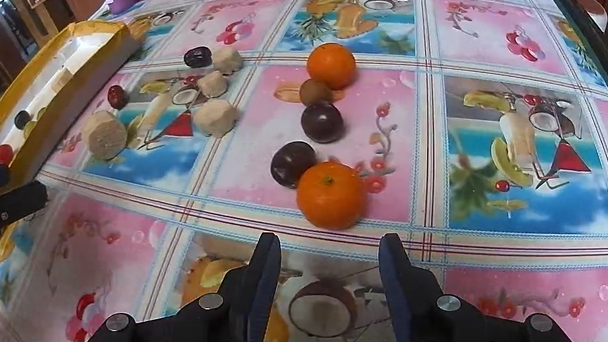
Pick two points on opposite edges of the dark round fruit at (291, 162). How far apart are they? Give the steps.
True size ≈ 2.8 cm
Edges: (276, 181), (307, 144)
Size in the image = √((307 - 276)² + (181 - 144)²) = 48 px
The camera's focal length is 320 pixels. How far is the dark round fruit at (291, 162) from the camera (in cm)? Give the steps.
Distance from the camera = focal length × true size / size in the image = 320 × 2.8 / 48 = 18.7 cm
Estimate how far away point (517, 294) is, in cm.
13.2
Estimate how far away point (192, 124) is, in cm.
23.3
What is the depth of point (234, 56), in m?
0.252
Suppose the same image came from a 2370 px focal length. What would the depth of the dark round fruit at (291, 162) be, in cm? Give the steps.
Distance from the camera = focal length × true size / size in the image = 2370 × 2.8 / 48 = 138.2 cm
